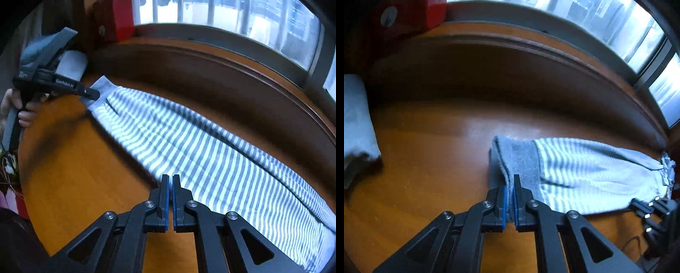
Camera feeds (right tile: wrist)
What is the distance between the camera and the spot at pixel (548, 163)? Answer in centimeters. about 18.7 centimeters
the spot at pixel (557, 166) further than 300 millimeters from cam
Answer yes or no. no
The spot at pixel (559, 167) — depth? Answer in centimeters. about 19.2 centimeters
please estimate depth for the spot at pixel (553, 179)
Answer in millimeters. about 183 millimeters
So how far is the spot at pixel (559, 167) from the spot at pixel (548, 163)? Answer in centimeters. about 2.2 centimeters
